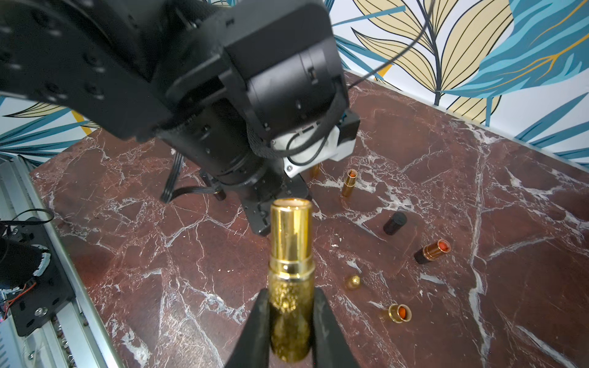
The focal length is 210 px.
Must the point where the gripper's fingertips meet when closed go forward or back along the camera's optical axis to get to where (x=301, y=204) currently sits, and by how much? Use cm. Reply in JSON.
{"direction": "back", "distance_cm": 1.8}

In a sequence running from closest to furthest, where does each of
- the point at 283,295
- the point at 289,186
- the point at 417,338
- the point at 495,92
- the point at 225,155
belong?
the point at 283,295
the point at 225,155
the point at 289,186
the point at 417,338
the point at 495,92

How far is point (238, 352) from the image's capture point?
0.202 feet

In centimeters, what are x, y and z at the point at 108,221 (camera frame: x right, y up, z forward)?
(-34.3, -7.1, 39.3)

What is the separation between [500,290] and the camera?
298 millimetres

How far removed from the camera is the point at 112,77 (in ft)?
0.29

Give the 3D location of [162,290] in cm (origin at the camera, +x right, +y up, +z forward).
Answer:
(-20.0, -16.1, 32.7)

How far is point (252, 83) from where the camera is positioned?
0.11m

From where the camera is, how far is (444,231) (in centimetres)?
34.4

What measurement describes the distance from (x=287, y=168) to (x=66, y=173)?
552mm

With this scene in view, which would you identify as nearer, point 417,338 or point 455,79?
point 417,338

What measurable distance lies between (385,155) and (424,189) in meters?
0.09

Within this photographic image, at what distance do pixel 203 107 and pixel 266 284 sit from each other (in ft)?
0.91

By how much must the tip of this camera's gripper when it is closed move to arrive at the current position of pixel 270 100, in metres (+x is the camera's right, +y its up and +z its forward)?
(-0.011, 0.093, 0.022)

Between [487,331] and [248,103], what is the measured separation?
15.79 inches

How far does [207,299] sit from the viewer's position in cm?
31.6

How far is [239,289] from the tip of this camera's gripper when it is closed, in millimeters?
261

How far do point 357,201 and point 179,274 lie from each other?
12.84 inches

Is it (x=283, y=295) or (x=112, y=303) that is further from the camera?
(x=112, y=303)

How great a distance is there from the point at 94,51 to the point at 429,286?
1.346 feet

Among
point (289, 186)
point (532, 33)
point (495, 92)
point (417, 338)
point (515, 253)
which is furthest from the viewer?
point (495, 92)

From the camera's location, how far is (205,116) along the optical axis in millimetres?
125

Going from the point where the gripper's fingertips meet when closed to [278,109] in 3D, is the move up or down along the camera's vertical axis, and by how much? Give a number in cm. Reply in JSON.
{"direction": "up", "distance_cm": 8.9}

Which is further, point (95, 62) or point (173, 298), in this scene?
point (173, 298)

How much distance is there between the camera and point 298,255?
0.08 meters

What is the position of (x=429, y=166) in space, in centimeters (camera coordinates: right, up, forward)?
(27.6, 2.6, 40.7)

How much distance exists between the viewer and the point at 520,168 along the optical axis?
1.283 feet
